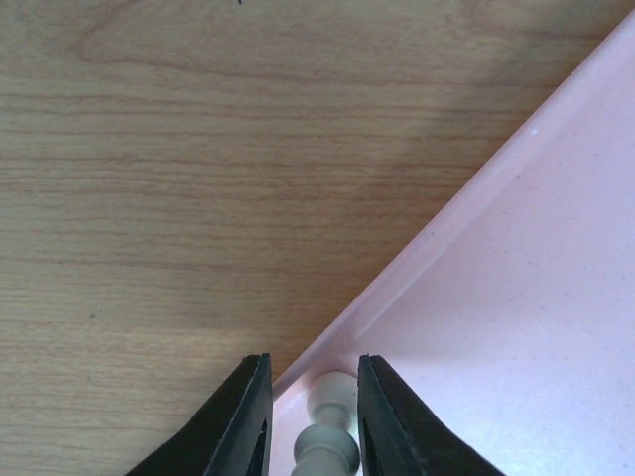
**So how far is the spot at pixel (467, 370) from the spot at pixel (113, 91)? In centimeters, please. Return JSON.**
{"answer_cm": 12.5}

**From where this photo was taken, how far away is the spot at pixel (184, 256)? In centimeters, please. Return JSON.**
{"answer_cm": 11.2}

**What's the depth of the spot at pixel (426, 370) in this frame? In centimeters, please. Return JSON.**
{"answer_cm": 10.6}

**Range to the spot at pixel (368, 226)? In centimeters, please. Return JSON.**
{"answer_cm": 10.6}

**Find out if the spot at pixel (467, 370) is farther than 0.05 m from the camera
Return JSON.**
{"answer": true}

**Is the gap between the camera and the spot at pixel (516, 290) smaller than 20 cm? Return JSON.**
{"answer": true}

